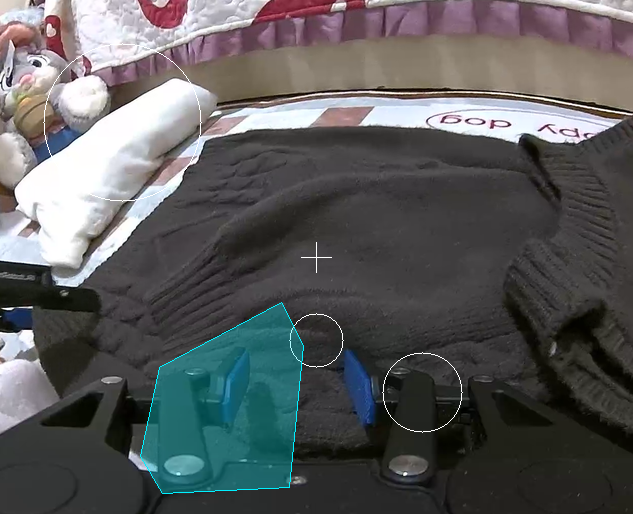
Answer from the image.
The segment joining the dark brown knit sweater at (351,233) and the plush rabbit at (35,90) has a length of 31.7 inches.
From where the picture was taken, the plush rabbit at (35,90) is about 23.7 inches away.
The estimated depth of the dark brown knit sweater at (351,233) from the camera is 8.7 inches.
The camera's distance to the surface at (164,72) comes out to 26.3 inches.
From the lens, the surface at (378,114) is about 17.5 inches away.
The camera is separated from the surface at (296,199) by 9.0 inches.
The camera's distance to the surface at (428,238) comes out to 8.3 inches.
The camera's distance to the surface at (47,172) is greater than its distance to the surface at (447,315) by 11.8 inches.
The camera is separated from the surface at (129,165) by 16.8 inches.
